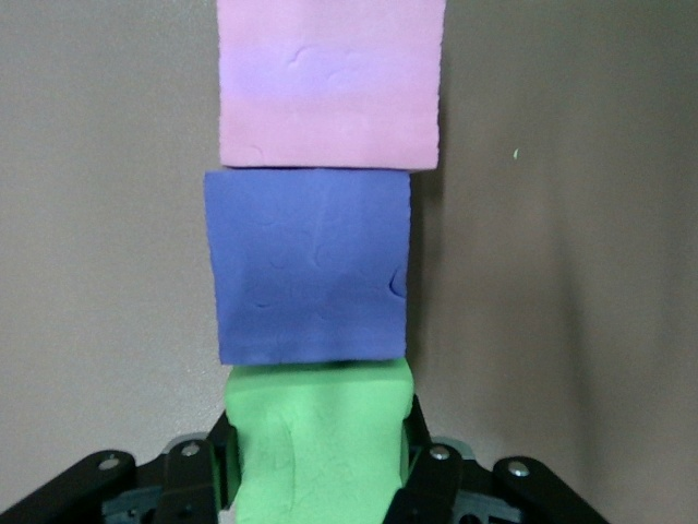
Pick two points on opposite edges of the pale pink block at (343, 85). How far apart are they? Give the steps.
Actual size ≈ 5.9 cm
Endpoints: (220, 85), (437, 85)
Size in the image = 437 - 220 = 217 px
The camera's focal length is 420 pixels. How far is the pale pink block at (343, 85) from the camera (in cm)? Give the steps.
Depth = focal length · actual size / size in the image = 420 · 5.9 / 217 = 11.4 cm
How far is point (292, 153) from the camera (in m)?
0.116
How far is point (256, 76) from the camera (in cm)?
11.2
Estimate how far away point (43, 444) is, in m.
0.189
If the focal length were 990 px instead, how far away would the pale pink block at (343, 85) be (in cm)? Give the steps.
Depth = focal length · actual size / size in the image = 990 · 5.9 / 217 = 26.9 cm
